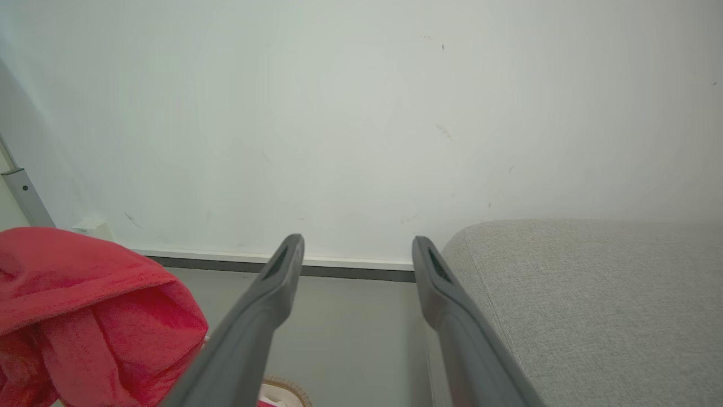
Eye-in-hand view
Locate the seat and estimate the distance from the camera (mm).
(593, 300), 262 mm
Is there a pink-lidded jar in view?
No
